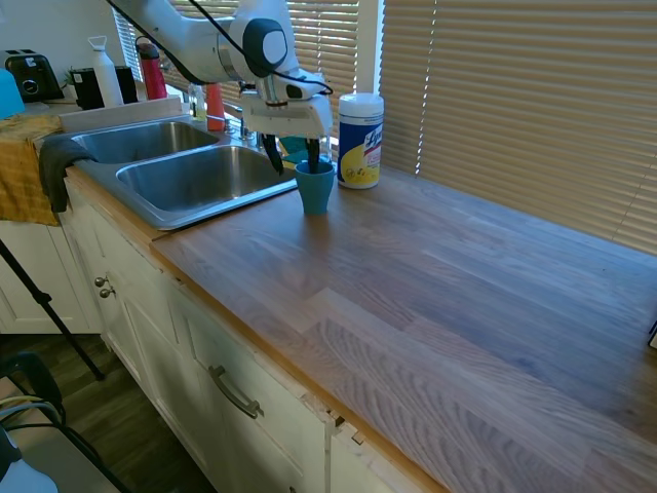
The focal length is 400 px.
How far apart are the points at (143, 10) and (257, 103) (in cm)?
28.3
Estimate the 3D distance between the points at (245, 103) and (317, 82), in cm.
16.9
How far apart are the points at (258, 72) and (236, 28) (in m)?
0.066
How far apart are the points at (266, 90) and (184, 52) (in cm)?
15.0
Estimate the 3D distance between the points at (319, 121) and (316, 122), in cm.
1.0
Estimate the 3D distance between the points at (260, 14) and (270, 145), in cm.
26.8
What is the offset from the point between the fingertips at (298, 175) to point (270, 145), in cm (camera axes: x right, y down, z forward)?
-5.6, -5.8, -2.3
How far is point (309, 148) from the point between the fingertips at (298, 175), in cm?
8.9
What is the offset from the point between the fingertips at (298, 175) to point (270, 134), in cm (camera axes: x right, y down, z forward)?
-5.4, -7.7, -4.2
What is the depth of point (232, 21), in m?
0.604
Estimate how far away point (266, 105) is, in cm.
78.0
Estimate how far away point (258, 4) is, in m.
0.626
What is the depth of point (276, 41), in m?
0.634
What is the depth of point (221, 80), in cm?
66.8
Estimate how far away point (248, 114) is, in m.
0.817
